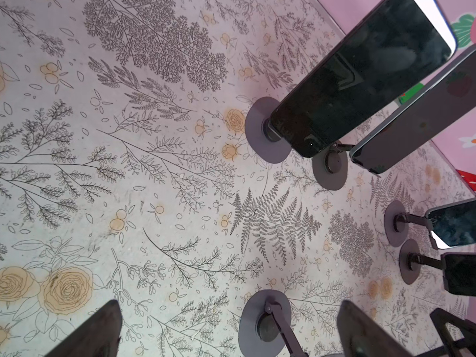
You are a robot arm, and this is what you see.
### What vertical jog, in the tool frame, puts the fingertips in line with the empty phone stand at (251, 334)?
7.8 inches down.

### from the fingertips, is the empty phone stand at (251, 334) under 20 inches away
Yes.

